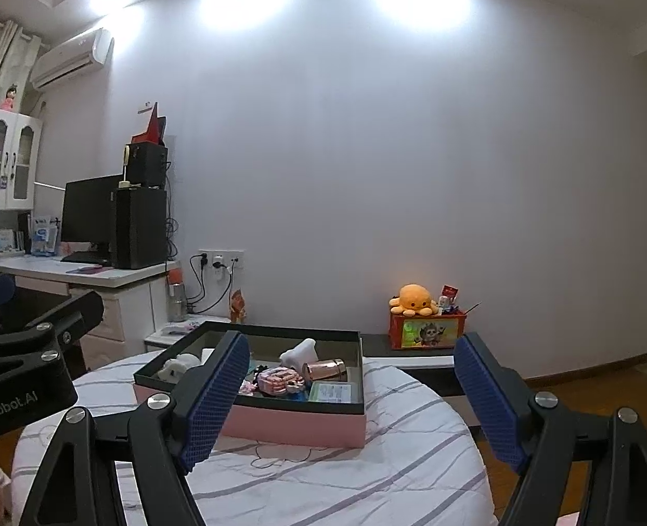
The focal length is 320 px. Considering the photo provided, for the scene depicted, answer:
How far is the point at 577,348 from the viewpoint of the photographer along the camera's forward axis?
59.54 inches

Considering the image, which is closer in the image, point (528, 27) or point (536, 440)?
point (536, 440)

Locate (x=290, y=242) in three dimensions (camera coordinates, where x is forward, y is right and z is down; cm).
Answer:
(155.1, -15.8, -10.0)

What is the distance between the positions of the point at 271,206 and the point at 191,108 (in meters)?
0.74

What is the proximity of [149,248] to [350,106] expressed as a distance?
3.921 feet

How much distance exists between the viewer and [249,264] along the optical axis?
62.06 inches

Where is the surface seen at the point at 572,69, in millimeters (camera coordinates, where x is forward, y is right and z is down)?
(1294, 1566, -1236)

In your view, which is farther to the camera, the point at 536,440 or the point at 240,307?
the point at 240,307

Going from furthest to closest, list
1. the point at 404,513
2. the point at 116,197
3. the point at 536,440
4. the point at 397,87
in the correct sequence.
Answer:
the point at 397,87 → the point at 116,197 → the point at 404,513 → the point at 536,440

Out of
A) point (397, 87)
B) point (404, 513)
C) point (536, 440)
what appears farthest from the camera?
point (397, 87)

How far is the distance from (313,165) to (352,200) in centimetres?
25.4

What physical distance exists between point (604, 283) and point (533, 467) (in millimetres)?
2220

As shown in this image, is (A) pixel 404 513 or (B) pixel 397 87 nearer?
(A) pixel 404 513

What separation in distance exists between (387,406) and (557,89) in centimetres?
202.7

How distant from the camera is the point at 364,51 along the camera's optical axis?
4.609ft

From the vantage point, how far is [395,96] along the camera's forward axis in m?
1.43

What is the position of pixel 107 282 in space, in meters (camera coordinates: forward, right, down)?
(1.064, -0.862, 0.084)

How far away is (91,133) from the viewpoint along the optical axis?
1565 mm

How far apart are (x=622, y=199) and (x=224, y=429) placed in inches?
93.07

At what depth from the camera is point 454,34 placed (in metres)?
1.35

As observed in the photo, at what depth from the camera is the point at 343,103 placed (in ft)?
4.76

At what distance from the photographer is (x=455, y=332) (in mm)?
1333

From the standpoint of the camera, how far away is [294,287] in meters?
1.57
